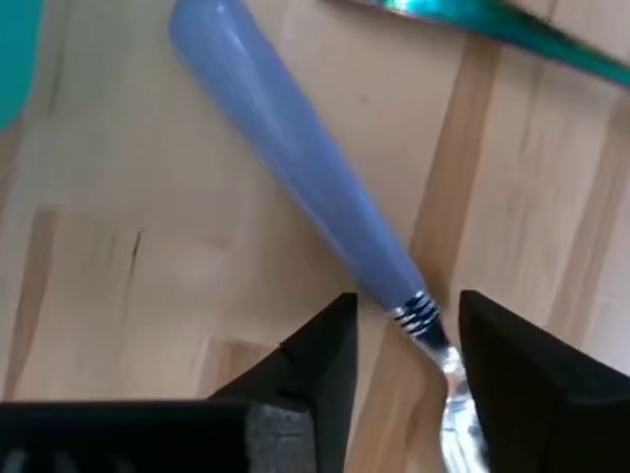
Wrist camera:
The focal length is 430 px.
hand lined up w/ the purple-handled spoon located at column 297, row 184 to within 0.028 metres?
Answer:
no
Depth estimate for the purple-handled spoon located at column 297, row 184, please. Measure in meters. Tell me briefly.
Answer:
0.101 metres or so.
